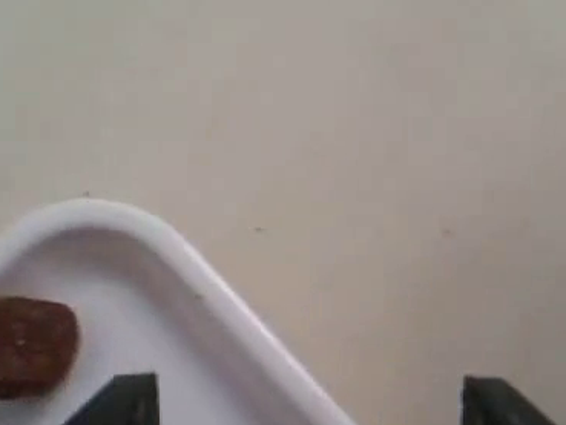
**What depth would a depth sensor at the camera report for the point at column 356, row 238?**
around 16.9 cm

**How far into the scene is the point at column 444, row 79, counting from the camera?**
around 16.9 cm

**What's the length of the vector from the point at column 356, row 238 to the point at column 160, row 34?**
around 6.7 cm

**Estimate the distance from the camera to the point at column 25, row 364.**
around 16.1 cm

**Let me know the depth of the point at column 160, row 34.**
around 18.1 cm

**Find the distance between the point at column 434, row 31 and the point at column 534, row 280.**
around 6.0 cm

